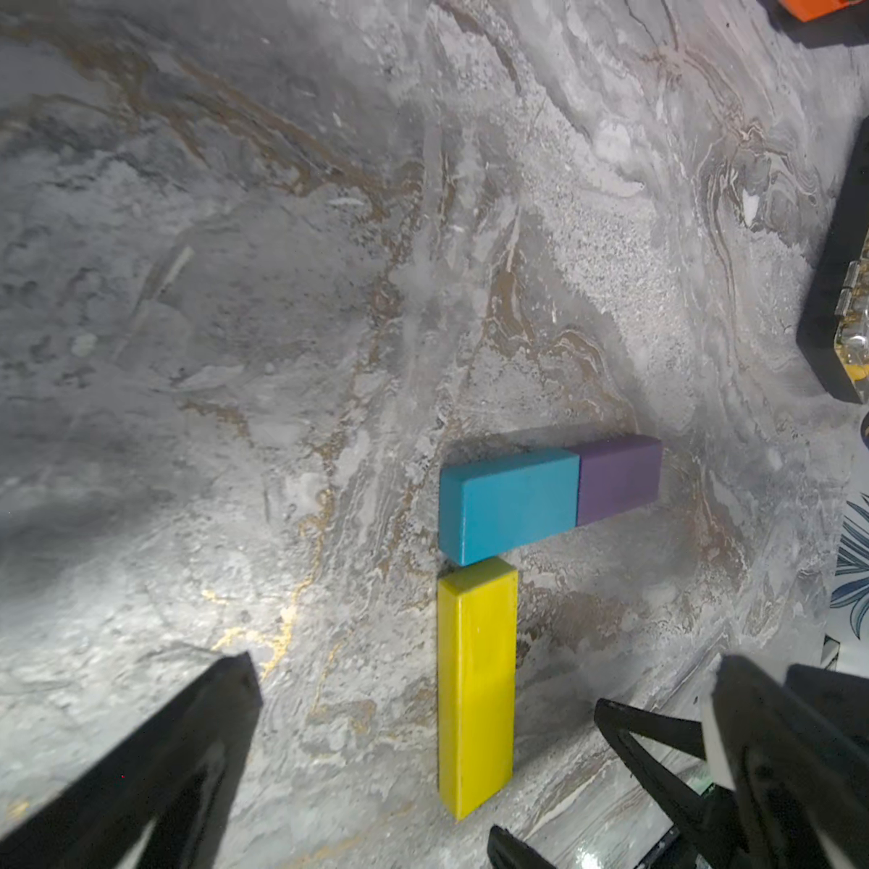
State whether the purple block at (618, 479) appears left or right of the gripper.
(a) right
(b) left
(a)
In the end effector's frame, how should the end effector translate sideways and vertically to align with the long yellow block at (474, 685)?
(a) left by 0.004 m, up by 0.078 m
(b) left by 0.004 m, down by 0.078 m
(b)
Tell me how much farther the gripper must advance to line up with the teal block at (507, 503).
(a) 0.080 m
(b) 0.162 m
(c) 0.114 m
(a)
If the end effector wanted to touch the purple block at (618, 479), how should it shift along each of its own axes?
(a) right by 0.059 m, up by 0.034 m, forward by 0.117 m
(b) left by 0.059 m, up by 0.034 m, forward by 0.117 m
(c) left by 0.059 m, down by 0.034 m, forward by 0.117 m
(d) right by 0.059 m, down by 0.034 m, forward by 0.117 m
(d)
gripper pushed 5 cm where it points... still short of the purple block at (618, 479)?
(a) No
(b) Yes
(b)
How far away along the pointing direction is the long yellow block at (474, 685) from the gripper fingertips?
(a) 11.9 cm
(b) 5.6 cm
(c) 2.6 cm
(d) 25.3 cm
(b)
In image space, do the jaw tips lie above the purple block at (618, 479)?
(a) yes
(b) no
(b)
